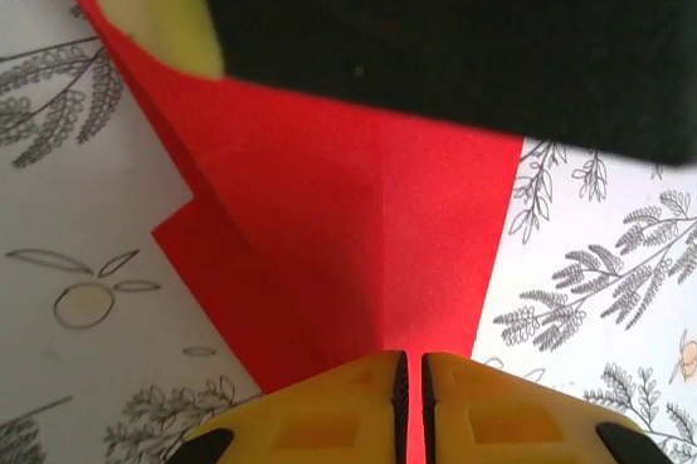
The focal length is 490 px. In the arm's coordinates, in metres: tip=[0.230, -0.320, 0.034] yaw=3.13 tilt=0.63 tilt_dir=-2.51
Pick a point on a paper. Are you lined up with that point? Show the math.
Paper: at (364, 232)
Going straight down, the gripper lands at: (373, 342)
Offset right in the image ≈ -0.002 m
Offset up in the image ≈ 0.026 m
Image right, in the arm's axes = (cos(yaw), sin(yaw)) = (cos(3.13), sin(3.13)) = (-1.000, 0.012)
Image up, in the arm's axes = (-sin(yaw), cos(yaw)) = (-0.012, -1.000)
Move = offset right × image right + offset up × image up = -0.002 × (-1.000, 0.012) + 0.026 × (-0.012, -1.000) = (0.002, -0.026) m
Target = tip + move = (0.230, -0.320) + (0.002, -0.026) = (0.232, -0.346) m
Distance to move = √(0.002² + (-0.026)²) = 0.026 m
Lined up (within 0.02 m)? 0.026 ≥ 0.02, so no
